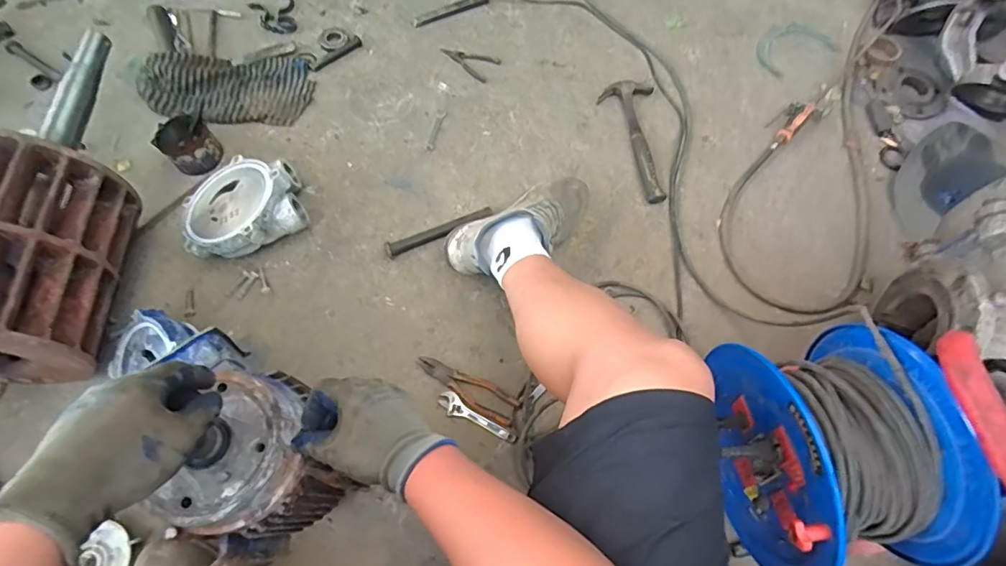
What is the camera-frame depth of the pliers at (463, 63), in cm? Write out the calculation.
Opposite edges: (441, 51), (501, 61)
True size across the line of sight ~ 14.1 cm
Apparent size = sqrt((501 - 441)**2 + (61 - 51)**2) = 61 px
Focal length ~ 510 px
Distance = focal length * true size / apparent size = 510 * 14.1 / 61 = 117.9 cm
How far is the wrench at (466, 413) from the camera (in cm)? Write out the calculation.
Opposite edges: (439, 394), (512, 443)
True size across the line of sight ~ 14.4 cm
Apparent size = sqrt((512 - 439)**2 + (443 - 394)**2) = 88 px
Distance = focal length * true size / apparent size = 510 * 14.4 / 88 = 83.5 cm
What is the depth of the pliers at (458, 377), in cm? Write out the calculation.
Opposite edges: (417, 359), (513, 411)
True size across the line of sight ~ 18.3 cm
Apparent size = sqrt((513 - 417)**2 + (411 - 359)**2) = 109 px
Distance = focal length * true size / apparent size = 510 * 18.3 / 109 = 85.6 cm
